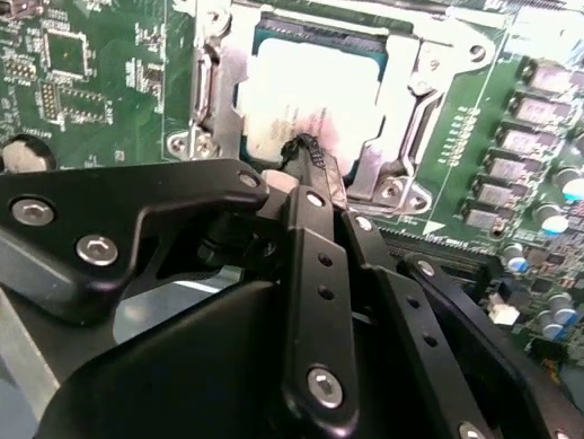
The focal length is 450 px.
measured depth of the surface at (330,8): 13.4 cm.
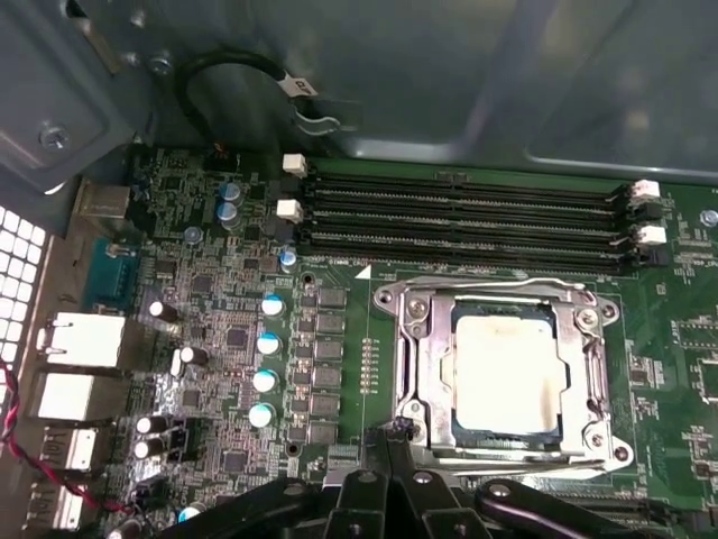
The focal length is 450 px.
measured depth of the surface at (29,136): 11.9 cm.
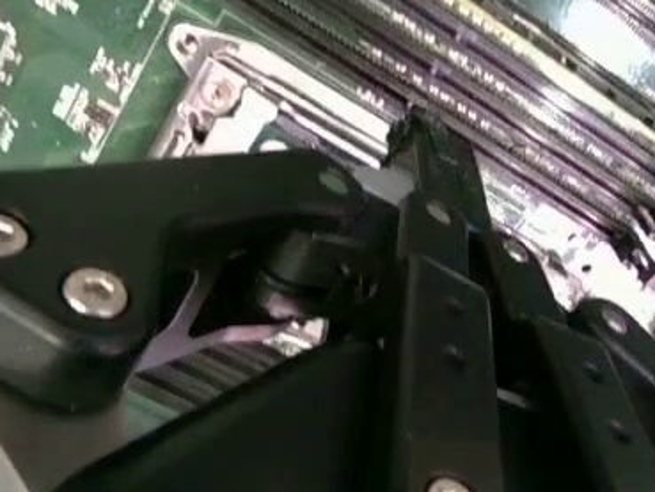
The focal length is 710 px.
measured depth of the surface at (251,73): 17.5 cm.
